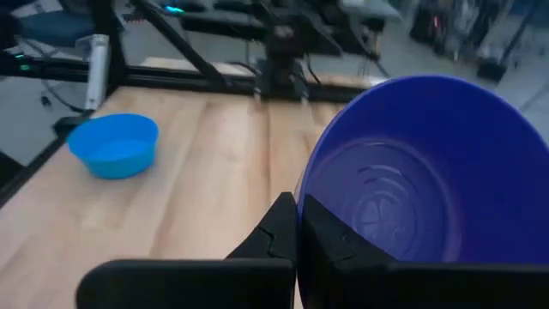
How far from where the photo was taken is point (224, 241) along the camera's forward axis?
0.34 m

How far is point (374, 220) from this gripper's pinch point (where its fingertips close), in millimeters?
54

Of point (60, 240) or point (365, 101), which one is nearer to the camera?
point (365, 101)

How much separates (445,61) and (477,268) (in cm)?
441.1

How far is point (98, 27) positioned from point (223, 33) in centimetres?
48.4

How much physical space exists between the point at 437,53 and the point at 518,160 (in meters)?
4.57

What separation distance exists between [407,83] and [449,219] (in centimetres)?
7.9

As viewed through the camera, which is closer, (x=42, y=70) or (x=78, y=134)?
(x=78, y=134)

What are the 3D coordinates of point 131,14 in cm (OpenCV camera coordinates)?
(-29.6, -29.9, 58.2)

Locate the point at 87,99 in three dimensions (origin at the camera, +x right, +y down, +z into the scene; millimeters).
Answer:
(-358, -110, 536)

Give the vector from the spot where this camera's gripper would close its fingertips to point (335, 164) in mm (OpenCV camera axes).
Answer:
(21, -14, 29)

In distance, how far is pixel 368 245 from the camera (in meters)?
0.07

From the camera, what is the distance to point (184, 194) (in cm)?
39.1

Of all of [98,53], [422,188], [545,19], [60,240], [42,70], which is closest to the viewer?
[422,188]

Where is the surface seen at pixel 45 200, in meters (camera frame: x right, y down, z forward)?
(-0.296, 0.058, 0.358)

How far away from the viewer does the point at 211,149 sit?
0.47 metres

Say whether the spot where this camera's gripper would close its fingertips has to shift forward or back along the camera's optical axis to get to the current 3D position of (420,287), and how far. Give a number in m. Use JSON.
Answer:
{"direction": "back", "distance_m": 0.075}

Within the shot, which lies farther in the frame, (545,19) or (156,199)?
(545,19)

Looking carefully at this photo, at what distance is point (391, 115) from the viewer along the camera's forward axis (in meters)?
0.13

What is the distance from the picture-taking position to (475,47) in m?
3.66

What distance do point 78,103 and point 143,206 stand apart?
1.218 feet

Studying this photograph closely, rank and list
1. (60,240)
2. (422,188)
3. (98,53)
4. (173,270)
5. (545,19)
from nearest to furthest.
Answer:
(173,270) < (422,188) < (60,240) < (98,53) < (545,19)

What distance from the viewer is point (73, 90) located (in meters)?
0.62

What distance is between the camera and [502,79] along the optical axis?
3.42 metres

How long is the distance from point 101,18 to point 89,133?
0.865 feet

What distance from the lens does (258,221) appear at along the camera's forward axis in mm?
367

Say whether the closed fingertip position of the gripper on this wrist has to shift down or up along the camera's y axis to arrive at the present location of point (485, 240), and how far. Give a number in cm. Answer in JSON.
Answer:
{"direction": "down", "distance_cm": 2.4}
